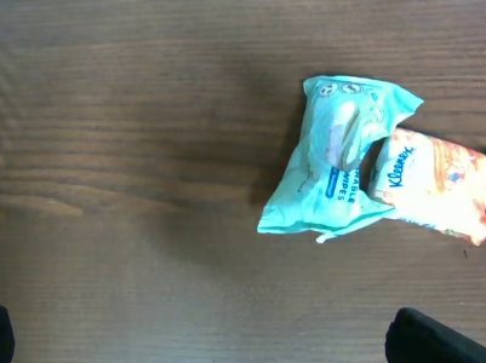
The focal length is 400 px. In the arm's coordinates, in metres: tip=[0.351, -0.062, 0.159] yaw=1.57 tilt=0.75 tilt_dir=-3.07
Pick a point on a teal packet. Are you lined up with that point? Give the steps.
Teal packet: at (356, 110)
Spot straight below the gripper: (212, 317)
Error right in the picture ~ 0.090 m
Error up in the picture ~ 0.122 m
Picture right, in the arm's axes = (cos(yaw), sin(yaw)) = (cos(1.57), sin(1.57)) = (0.001, 1.000)
Picture up, in the arm's axes = (-sin(yaw), cos(yaw)) = (-1.000, 0.001)
Move = error right * picture right + error up * picture up = 0.090 * (0.001, 1.000) + 0.122 * (-1.000, 0.001) = (-0.122, 0.090) m
Target = tip + move = (0.351, -0.062) + (-0.122, 0.090) = (0.229, 0.028) m
Length of the move = sqrt((-0.122)**2 + 0.090**2) = 0.152 m
Lined up (within 0.02 m)? 0.152 >= 0.02, so no
